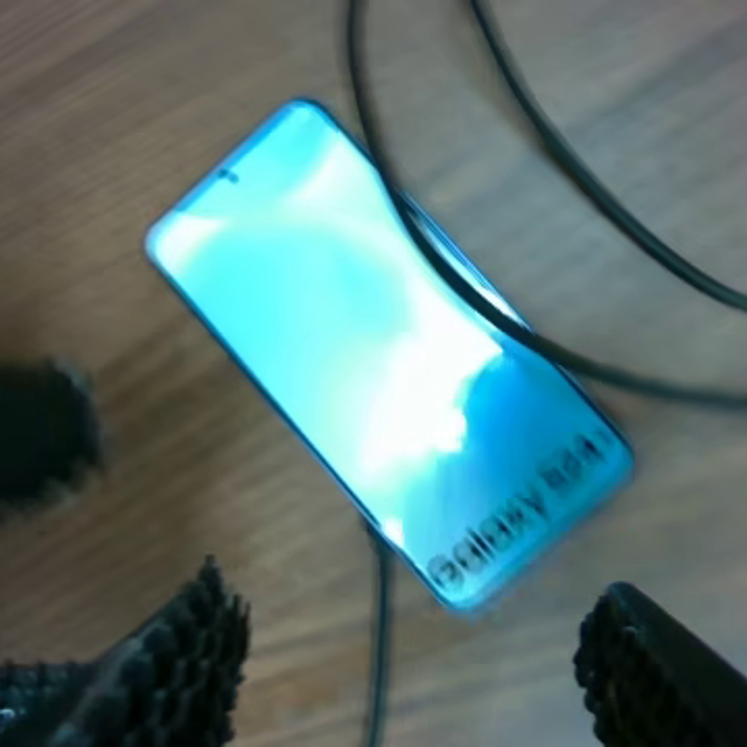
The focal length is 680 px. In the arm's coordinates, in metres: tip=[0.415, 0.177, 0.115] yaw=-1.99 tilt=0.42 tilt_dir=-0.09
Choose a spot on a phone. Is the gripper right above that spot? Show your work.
Phone: at (461, 436)
Spot straight below the gripper: (484, 475)
Offset right in the picture ≈ -0.006 m
Offset up in the picture ≈ 0.011 m
Picture right, in the arm's axes = (cos(yaw), sin(yaw)) = (cos(-1.99), sin(-1.99)) = (-0.407, -0.913)
Picture up, in the arm's axes = (-sin(yaw), cos(yaw)) = (0.913, -0.407)
Move = offset right · picture right + offset up · picture up = -0.006 · (-0.407, -0.913) + 0.011 · (0.913, -0.407) = (0.012, 0.001) m
Target = tip + move = (0.415, 0.177) + (0.012, 0.001) = (0.427, 0.178) m
Length of the move = √(0.012² + 0.001²) = 0.012 m
Lined up (within 0.02 m)? 0.012 < 0.02, so yes
